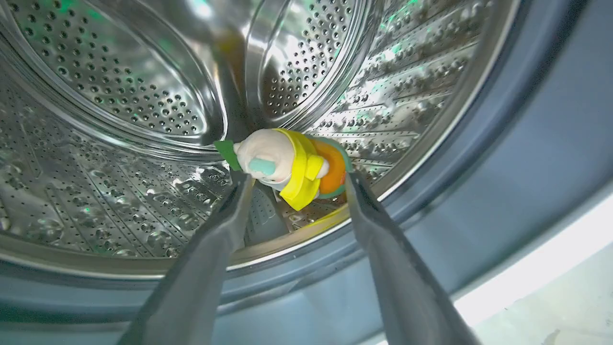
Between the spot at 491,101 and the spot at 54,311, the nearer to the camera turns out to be the spot at 54,311.
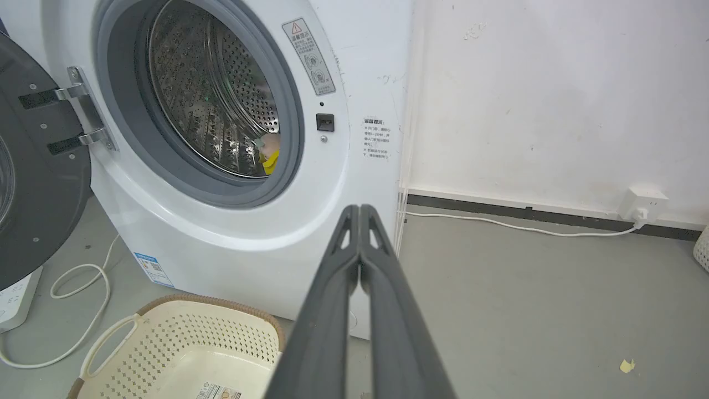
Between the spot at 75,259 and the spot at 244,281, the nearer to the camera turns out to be the spot at 244,281.
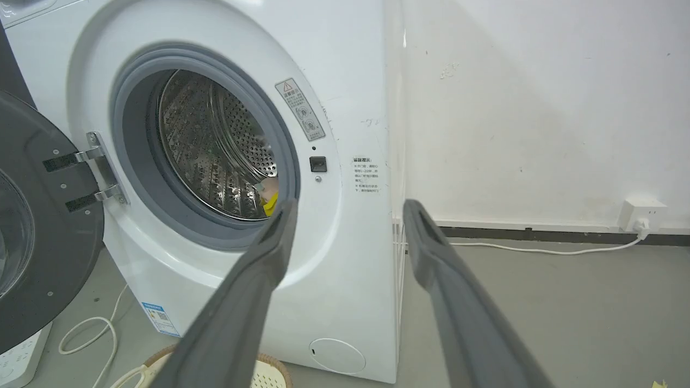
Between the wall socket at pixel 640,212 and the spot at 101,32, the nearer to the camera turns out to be the spot at 101,32.
